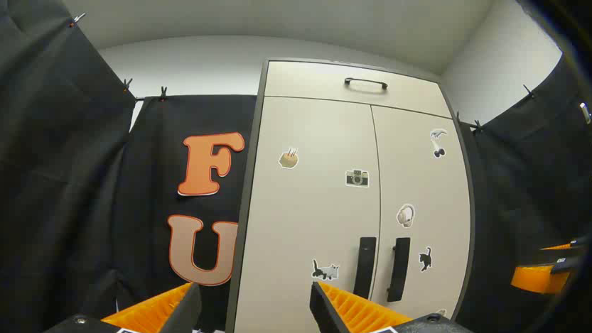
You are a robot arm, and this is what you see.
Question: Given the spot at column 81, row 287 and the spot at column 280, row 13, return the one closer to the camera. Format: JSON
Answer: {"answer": "spot at column 81, row 287"}

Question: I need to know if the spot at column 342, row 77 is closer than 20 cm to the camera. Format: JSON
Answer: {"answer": false}

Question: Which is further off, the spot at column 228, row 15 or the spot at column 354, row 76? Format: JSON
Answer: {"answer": "spot at column 228, row 15"}

